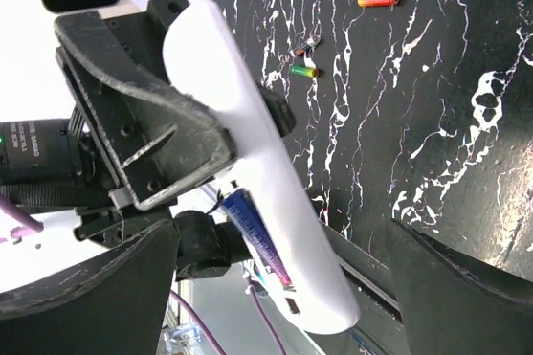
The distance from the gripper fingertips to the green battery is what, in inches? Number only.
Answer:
12.8
